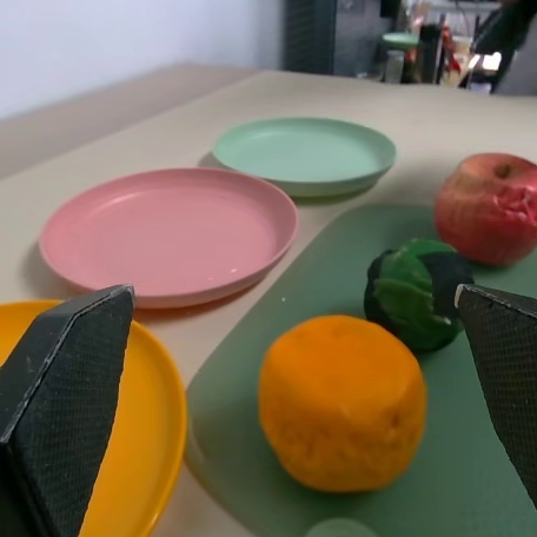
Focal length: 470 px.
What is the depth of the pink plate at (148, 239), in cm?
33.8
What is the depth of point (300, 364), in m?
0.18
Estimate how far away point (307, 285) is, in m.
0.31
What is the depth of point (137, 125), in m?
0.62
